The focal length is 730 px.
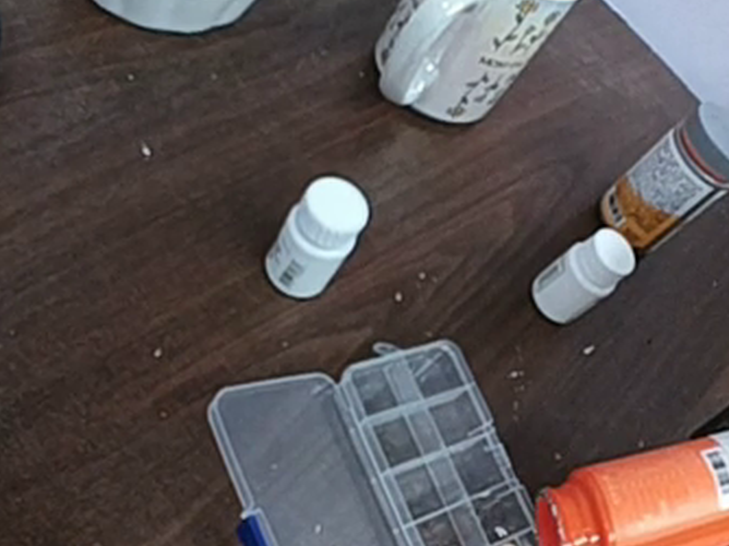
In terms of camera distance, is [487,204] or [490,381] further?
[487,204]

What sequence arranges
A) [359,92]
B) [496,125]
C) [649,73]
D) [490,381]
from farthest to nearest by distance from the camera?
[649,73]
[496,125]
[359,92]
[490,381]

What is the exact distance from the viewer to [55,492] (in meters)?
0.266

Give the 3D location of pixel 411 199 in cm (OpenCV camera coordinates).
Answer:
(2.7, -4.2, 42.4)

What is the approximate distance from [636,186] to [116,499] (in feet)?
1.182

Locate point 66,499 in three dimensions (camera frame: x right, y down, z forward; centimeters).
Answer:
(-11.9, 8.8, 26.7)

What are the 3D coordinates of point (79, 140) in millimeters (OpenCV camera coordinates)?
(-145, -69, 354)

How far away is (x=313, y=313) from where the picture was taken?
35.8 centimetres

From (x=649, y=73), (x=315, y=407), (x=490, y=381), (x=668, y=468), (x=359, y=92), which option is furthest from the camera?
(x=649, y=73)

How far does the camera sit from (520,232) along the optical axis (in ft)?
1.471

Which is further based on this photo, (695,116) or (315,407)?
(695,116)

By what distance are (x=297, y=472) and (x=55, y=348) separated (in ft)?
0.388

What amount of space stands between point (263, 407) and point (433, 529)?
0.303ft

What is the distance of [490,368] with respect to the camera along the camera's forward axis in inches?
15.10

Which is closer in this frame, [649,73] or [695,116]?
[695,116]

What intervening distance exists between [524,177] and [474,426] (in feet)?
0.647

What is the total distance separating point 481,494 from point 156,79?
0.281 metres

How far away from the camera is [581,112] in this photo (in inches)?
21.61

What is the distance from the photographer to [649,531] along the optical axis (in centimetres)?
26.7

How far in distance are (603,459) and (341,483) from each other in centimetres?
15.9

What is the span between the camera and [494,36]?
0.401 m

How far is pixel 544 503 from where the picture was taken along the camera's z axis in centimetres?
28.9

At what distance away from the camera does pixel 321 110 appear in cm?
43.3
